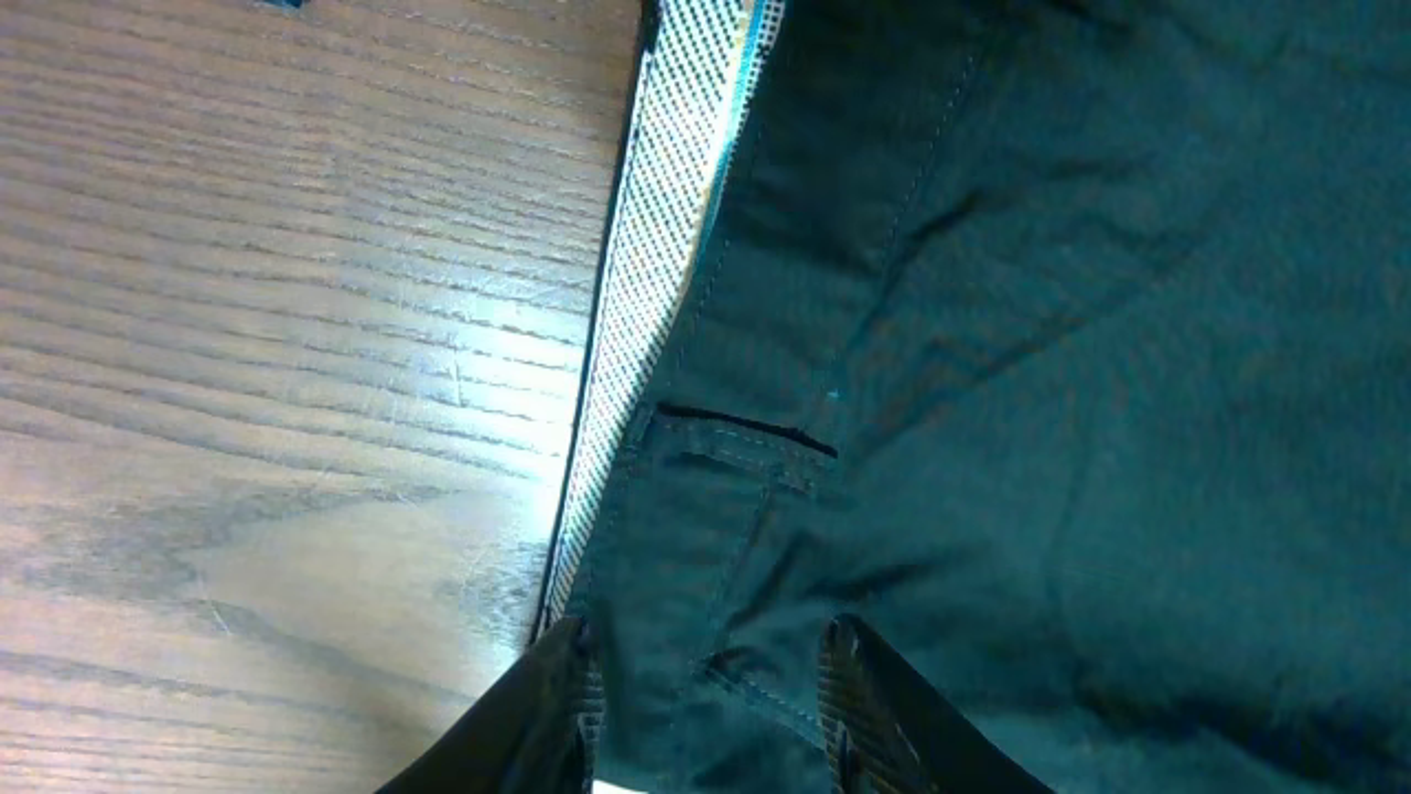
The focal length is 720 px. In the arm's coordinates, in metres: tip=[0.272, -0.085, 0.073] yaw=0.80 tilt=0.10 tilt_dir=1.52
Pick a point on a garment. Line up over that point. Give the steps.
Garment: pixel (1021, 428)
Going straight down, the gripper lands at: (680, 409)
Gap right in the picture: about 0.086 m
Gap up in the picture: about -0.007 m
Picture right, in the arm's axes = (cos(yaw), sin(yaw)) = (cos(0.80), sin(0.80)) = (0.697, 0.717)
Picture up, in the arm's axes = (-sin(yaw), cos(yaw)) = (-0.717, 0.697)
Move = gap right * picture right + gap up * picture up = 0.086 * (0.697, 0.717) + (-0.007) * (-0.717, 0.697) = (0.065, 0.057) m
Goal = tip + move = (0.272, -0.085) + (0.065, 0.057) = (0.337, -0.028) m
Distance to move = sqrt(0.065^2 + 0.057^2) = 0.086 m
Lined up to begin with (within 0.02 m)? 0.086 >= 0.02, so no
